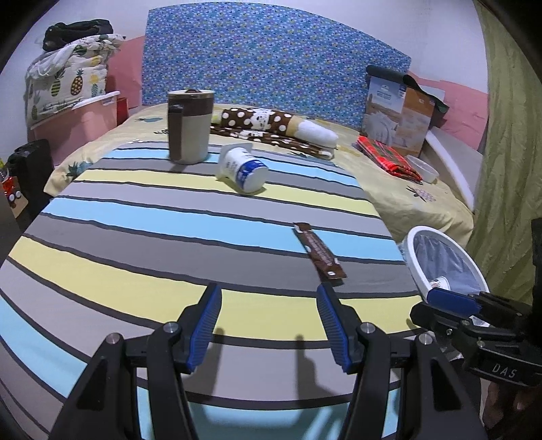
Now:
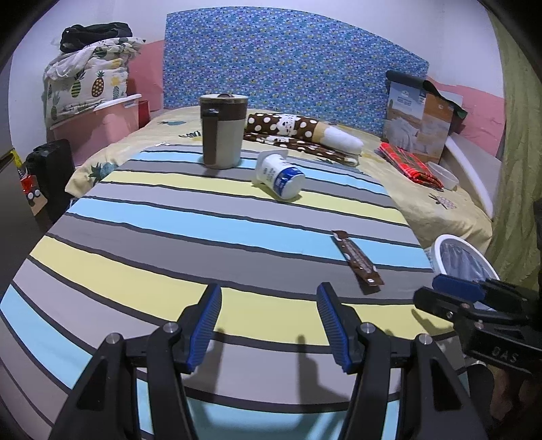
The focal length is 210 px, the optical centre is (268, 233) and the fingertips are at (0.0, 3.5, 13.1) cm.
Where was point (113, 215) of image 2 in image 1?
[83, 213]
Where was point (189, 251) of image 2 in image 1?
[150, 246]
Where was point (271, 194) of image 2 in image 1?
[235, 187]
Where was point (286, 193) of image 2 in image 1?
[248, 186]
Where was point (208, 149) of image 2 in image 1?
[173, 145]
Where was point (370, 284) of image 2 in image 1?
[331, 277]
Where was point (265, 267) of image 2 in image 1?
[225, 261]
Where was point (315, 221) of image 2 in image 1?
[276, 214]
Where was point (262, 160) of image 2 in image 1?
[225, 154]
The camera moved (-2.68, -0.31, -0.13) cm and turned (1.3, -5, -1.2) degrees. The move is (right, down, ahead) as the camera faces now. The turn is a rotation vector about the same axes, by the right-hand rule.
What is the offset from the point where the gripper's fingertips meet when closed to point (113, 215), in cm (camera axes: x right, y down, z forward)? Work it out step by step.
In image 1: (83, 213)
Lens distortion: too large to triangulate
Depth by eye ≈ 23.3 cm
Right of the camera ≈ -21.6 cm
Down from the camera ≈ -2.5 cm
Offset = (right, down, depth) - fingertips = (-21.6, -2.5, 23.3) - (0.0, 3.5, 13.1) = (-21.6, -6.0, 10.2) cm
Is that point where the fingertips would close? no
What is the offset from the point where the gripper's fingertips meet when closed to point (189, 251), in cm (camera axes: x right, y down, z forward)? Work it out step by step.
In image 1: (150, 246)
Lens distortion: too large to triangulate
Depth by eye ≈ 21.0 cm
Right of the camera ≈ -8.3 cm
Down from the camera ≈ 1.9 cm
Offset = (right, down, depth) - fingertips = (-8.3, 1.9, 21.0) - (0.0, 3.5, 13.1) = (-8.3, -1.6, 7.9) cm
Is that point where the fingertips would close? no
